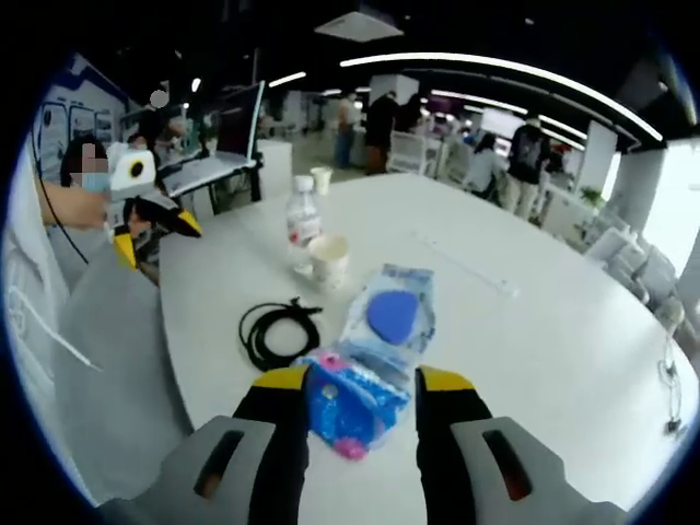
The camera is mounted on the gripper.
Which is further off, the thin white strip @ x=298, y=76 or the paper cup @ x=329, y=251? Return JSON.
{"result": "thin white strip"}
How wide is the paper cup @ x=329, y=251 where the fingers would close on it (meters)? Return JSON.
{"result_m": 0.05}
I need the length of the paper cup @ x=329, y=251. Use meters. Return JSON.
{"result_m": 0.09}
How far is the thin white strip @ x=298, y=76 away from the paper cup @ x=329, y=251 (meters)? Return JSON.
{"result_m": 5.65}
